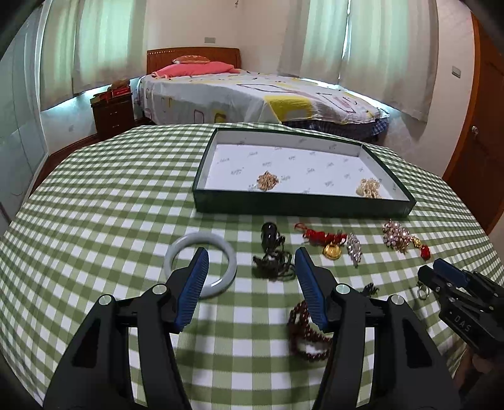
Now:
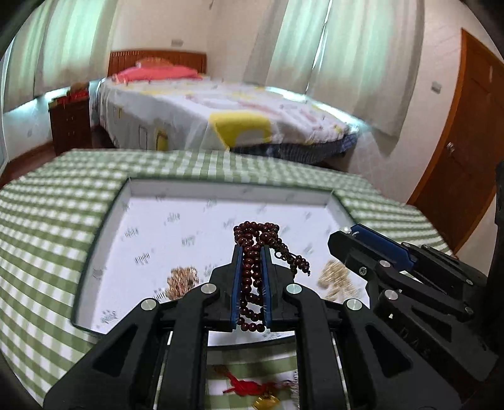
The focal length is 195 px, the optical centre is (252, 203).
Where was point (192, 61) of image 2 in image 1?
[226, 57]
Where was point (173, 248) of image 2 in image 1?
[257, 167]
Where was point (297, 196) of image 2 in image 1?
[337, 146]
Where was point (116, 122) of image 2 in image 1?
[166, 111]
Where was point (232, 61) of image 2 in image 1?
[265, 55]
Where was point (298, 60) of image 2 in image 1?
[327, 53]
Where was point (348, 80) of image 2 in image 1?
[376, 69]
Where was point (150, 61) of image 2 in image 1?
[187, 58]
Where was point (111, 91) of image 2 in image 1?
[156, 85]
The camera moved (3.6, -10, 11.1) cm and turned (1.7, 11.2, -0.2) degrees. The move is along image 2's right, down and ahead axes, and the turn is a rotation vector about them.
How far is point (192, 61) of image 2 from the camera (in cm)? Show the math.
Match in image 1: (226, 57)
Lens distortion: too large to triangulate
Depth ≈ 202.0 cm
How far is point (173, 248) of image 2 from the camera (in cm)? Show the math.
Match in image 1: (257, 167)
Lens distortion: too large to triangulate
Depth ≈ 20.1 cm
